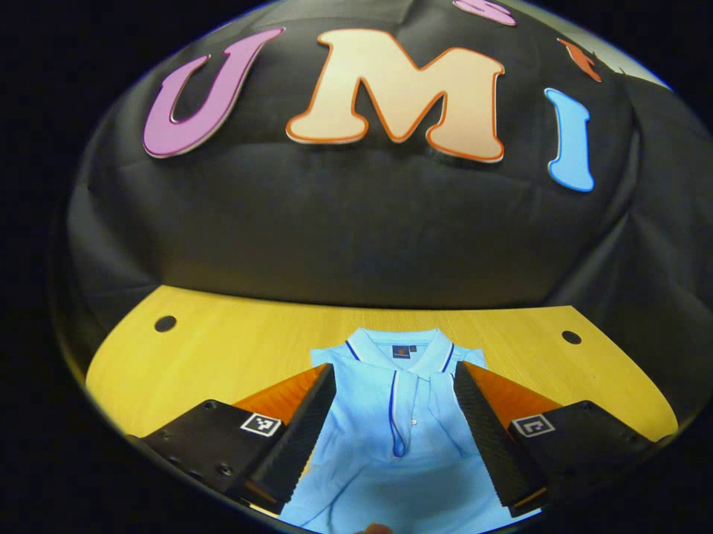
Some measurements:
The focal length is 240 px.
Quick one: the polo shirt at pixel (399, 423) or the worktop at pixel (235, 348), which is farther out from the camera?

The worktop

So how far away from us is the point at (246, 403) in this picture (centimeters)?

Approx. 9.0cm

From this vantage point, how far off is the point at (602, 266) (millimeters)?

Approx. 397mm

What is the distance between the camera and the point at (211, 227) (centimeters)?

Approx. 36.7cm

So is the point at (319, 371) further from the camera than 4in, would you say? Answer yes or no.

Yes

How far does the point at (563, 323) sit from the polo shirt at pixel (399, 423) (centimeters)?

Approx. 44.4cm

